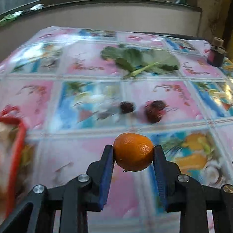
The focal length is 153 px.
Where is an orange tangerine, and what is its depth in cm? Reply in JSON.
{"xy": [133, 151], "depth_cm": 11.2}
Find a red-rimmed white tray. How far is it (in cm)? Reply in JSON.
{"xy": [19, 131], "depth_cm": 18.8}
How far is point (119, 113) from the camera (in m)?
0.267
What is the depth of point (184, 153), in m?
0.220
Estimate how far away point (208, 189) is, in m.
0.071
